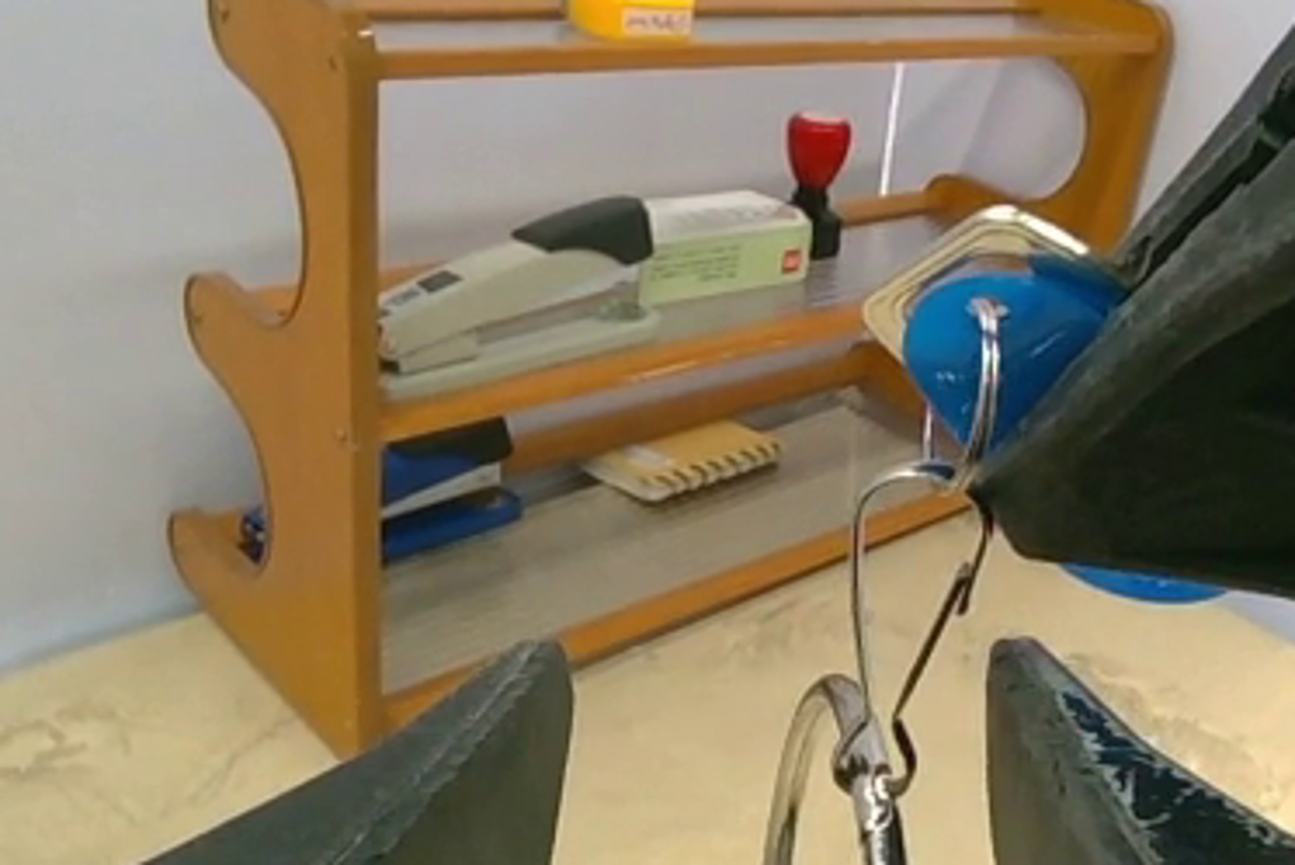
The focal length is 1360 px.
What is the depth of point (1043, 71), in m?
0.82
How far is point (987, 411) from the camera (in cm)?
12.1
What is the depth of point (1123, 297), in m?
0.11
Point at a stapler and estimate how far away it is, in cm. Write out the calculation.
Position in the image: (550, 293)
Opposite edges: (503, 245), (534, 366)
Apparent size = √((534 − 503)² + (366 − 245)²) = 125 px
Real size ≈ 5.2 cm
Depth = focal length × real size ÷ apparent size = 1360 × 5.2 ÷ 125 = 56.6 cm
